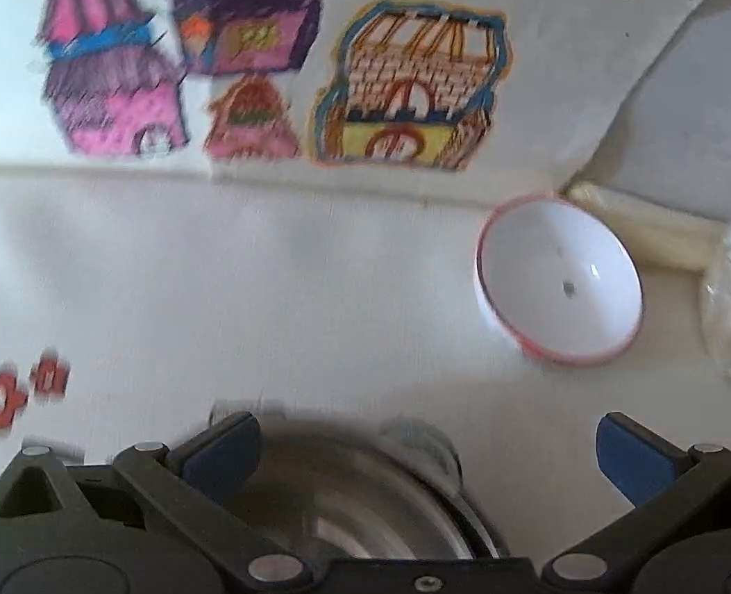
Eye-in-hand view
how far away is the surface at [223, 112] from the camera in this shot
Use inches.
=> 9.1
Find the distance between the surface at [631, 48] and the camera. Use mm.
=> 190
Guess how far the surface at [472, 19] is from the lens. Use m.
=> 0.187
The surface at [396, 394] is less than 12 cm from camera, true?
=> no
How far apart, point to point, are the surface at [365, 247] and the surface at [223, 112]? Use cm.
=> 9.9
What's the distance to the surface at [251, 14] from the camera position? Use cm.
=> 18.4
